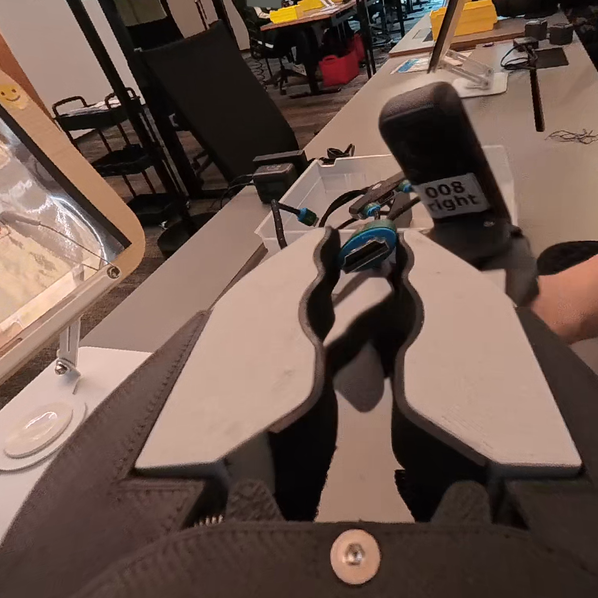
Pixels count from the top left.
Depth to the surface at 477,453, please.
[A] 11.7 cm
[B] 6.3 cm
B
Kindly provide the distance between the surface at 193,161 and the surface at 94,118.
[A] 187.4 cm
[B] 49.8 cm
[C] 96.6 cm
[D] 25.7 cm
C
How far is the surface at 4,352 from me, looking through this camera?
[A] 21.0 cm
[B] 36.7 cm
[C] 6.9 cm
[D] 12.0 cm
B
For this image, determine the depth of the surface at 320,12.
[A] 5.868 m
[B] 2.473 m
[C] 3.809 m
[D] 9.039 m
C
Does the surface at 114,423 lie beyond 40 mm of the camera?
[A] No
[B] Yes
B
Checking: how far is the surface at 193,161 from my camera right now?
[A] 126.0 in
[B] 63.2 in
A
